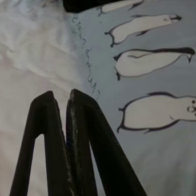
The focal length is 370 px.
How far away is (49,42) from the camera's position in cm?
85.8

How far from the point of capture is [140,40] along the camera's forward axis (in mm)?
625

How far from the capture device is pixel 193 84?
52.3cm

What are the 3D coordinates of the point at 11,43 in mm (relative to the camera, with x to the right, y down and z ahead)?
(-202, -126, 836)

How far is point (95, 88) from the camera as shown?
2.066ft

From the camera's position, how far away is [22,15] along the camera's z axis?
950 millimetres

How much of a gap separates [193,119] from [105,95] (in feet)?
0.460

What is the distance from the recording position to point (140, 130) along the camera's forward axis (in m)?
0.484

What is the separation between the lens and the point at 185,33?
60.9cm

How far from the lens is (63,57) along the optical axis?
81.7 centimetres

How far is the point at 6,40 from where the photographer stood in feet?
2.777

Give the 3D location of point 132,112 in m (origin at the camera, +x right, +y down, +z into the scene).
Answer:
(0.044, 0.021, 0.511)

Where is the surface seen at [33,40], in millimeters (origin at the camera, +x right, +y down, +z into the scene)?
(-155, -134, 859)
